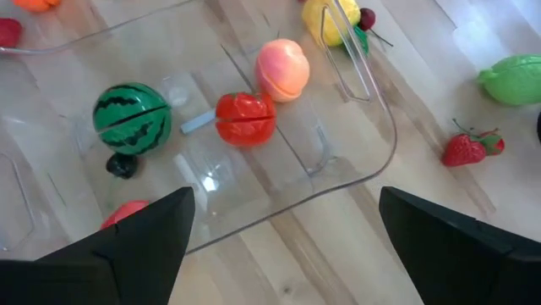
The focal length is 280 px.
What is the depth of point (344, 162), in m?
0.278
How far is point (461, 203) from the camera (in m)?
0.279
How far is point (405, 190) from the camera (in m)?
0.278
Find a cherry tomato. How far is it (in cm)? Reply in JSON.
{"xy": [245, 110], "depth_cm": 22.9}
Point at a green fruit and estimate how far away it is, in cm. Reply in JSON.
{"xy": [132, 109], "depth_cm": 21.4}
